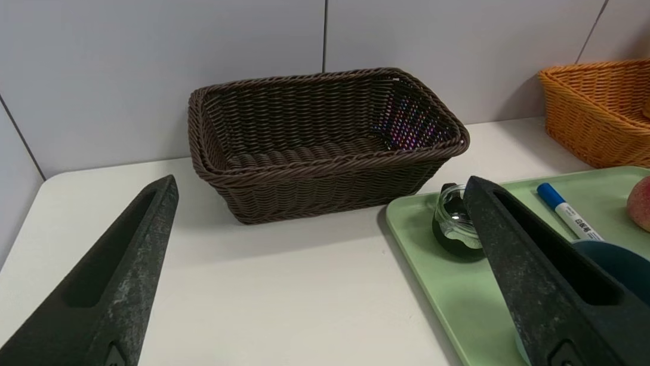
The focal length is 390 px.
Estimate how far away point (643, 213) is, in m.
0.412
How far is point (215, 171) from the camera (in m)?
0.367
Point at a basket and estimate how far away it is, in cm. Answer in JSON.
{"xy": [315, 145], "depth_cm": 56.0}
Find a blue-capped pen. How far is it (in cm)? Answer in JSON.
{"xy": [564, 210], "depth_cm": 43.3}
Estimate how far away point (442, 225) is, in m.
0.397
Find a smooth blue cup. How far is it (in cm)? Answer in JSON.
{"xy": [633, 270], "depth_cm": 27.4}
